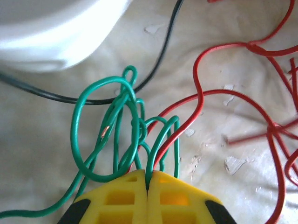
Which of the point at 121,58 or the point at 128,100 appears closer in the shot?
the point at 128,100

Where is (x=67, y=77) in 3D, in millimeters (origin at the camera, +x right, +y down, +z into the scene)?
(-50, -23, 116)

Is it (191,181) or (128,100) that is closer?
(128,100)

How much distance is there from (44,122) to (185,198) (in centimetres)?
9.1

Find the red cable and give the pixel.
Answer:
(223, 91)

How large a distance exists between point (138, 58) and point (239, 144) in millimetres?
98

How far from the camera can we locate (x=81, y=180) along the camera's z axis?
0.111 meters

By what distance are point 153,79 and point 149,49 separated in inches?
0.88

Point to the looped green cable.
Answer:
(74, 132)

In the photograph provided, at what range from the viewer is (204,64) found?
0.138 meters

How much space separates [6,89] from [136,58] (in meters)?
0.082

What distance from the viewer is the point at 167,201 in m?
0.074

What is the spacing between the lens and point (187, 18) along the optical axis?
138mm

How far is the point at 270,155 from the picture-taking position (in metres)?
0.142

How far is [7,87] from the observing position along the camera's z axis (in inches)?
4.24

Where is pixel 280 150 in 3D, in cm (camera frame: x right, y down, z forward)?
(10.8, 3.0, 14.5)

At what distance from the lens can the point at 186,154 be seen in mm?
128

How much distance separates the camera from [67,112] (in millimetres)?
114

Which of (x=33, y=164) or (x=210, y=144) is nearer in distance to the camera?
(x=33, y=164)
